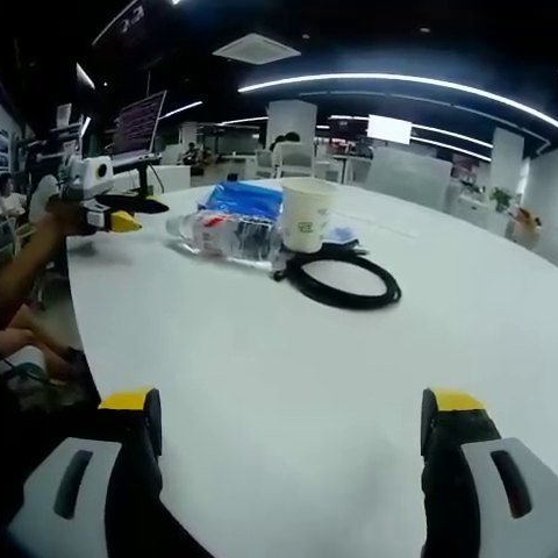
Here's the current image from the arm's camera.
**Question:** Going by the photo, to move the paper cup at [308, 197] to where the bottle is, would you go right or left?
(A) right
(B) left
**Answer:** (B)

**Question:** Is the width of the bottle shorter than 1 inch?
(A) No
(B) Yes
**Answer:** (A)

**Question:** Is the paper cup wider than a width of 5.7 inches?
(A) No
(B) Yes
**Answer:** (A)

